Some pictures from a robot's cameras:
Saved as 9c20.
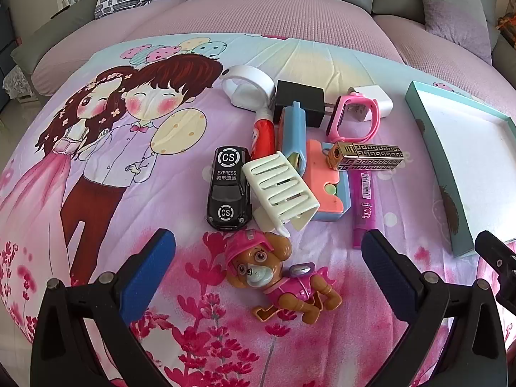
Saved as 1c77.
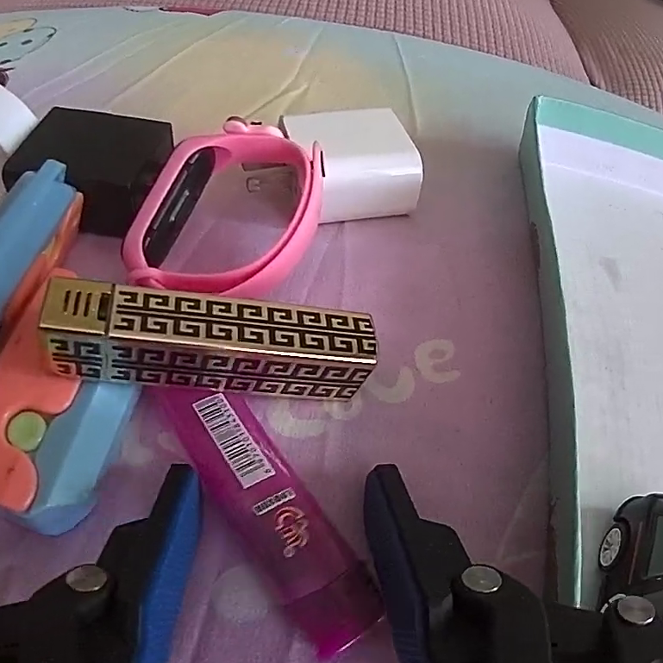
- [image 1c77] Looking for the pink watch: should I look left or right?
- left
